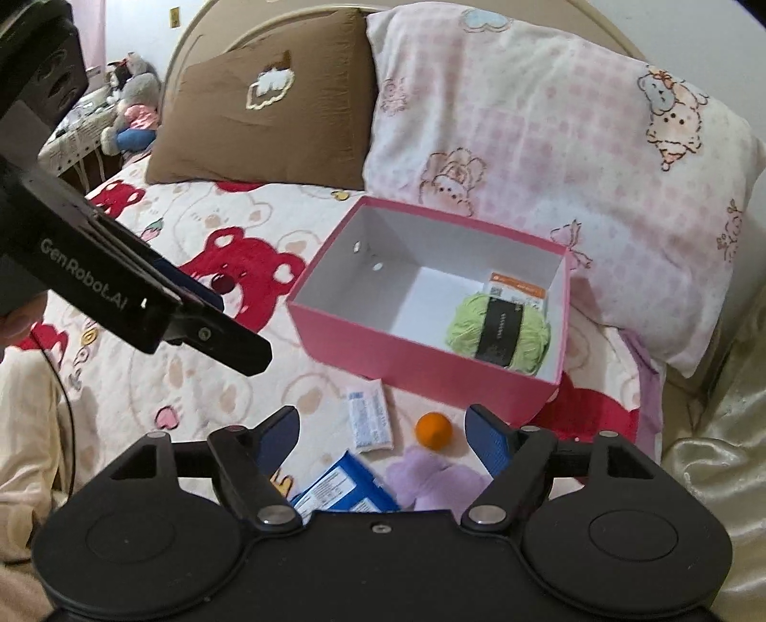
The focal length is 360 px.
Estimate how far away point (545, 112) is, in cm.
36.8
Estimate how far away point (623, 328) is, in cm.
40.5
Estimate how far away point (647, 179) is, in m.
0.328
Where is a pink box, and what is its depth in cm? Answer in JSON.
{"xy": [412, 349], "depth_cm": 32.6}
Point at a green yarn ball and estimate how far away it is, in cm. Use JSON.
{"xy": [498, 335], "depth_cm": 36.5}
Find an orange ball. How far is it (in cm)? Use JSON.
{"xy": [433, 431], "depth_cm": 33.4}
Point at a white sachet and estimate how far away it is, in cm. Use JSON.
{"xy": [369, 421], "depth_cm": 36.4}
